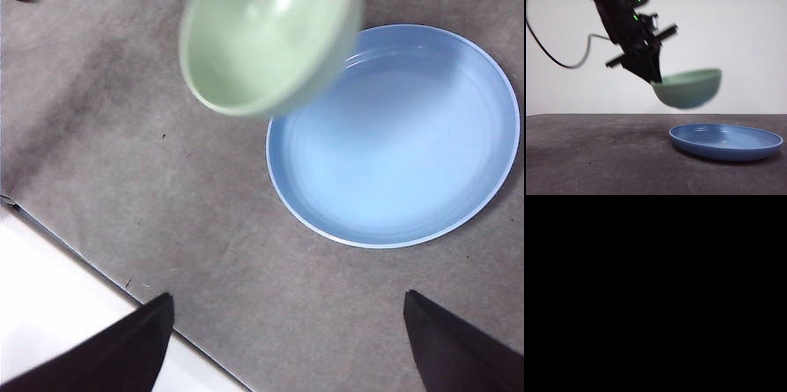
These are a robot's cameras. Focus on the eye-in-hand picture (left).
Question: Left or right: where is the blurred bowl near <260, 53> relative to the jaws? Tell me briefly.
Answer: Easy: left.

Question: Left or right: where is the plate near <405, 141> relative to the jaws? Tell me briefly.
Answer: Easy: right.

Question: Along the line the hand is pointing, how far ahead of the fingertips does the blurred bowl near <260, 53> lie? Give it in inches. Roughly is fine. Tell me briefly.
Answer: 11 inches from the fingertips.

